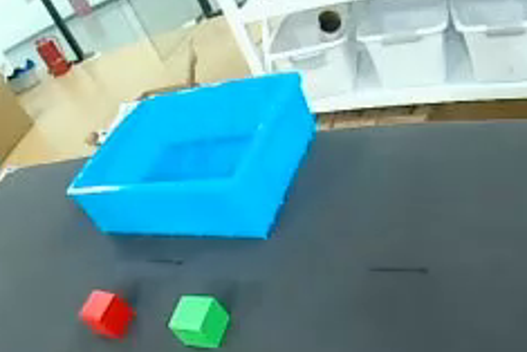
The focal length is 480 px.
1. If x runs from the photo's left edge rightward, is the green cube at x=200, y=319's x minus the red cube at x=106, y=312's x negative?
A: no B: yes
A
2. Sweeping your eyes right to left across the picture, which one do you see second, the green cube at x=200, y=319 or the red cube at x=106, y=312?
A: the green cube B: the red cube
B
